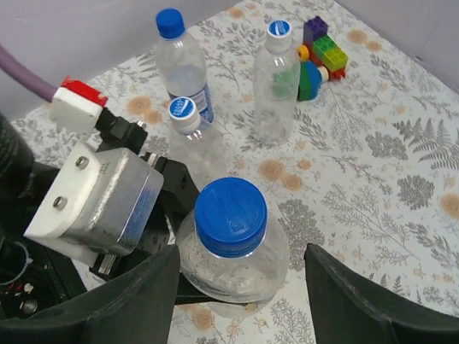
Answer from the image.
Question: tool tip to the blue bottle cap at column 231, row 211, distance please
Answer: 26mm.

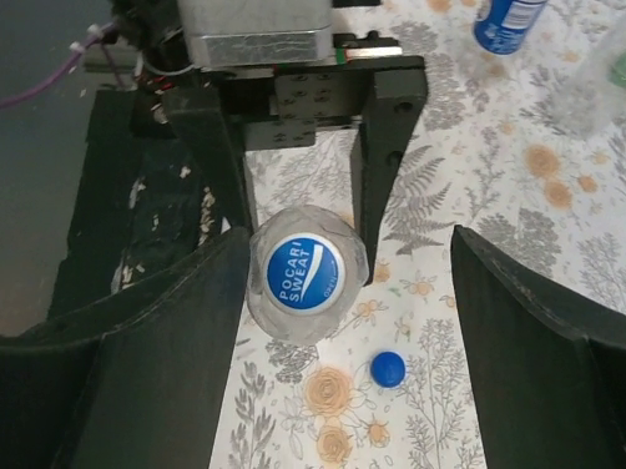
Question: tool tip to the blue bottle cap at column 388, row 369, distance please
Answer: 316mm.

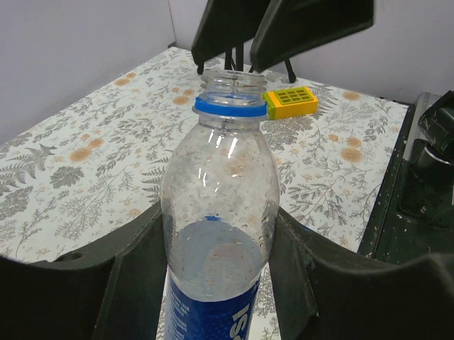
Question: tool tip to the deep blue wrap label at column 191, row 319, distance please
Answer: 56mm.

